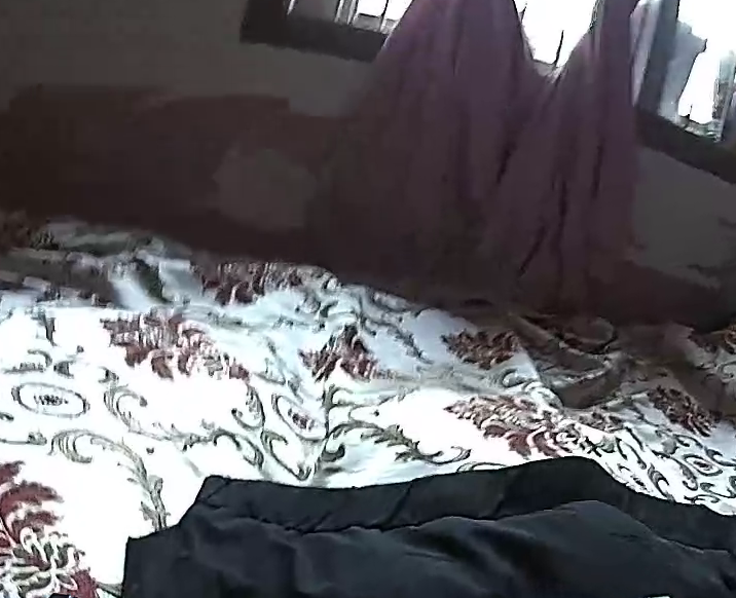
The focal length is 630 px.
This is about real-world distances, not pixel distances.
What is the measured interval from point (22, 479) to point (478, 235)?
105.9 cm

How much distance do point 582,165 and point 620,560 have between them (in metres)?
1.120

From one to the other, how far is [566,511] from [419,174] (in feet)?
3.461

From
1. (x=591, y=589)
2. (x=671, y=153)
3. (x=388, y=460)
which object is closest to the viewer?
(x=591, y=589)

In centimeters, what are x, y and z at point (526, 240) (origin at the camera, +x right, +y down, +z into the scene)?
(33.3, -12.8, 129.6)

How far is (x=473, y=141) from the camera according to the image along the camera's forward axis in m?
1.268

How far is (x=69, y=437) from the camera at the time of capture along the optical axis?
469 millimetres

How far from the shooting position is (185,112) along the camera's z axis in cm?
127.5

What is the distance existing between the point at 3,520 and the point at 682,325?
1293 millimetres

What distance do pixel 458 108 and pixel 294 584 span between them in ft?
3.754

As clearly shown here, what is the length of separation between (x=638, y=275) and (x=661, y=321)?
12.1cm

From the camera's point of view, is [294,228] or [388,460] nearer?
[388,460]

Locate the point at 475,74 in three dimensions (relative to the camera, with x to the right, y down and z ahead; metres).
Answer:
(0.221, -0.476, 1.245)

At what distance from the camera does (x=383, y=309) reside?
105.3 cm

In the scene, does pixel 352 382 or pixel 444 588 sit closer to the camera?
pixel 444 588

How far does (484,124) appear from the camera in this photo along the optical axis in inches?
49.54

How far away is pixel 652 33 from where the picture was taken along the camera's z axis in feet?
4.115

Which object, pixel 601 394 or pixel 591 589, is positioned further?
pixel 601 394

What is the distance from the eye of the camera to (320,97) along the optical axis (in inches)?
50.19

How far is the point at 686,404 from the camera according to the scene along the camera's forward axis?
1.036 metres

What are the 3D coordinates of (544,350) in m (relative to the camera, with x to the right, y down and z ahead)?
(0.319, 0.088, 1.104)

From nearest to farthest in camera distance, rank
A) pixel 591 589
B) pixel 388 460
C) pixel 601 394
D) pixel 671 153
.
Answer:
pixel 591 589 → pixel 388 460 → pixel 601 394 → pixel 671 153

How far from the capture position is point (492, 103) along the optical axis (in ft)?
4.100
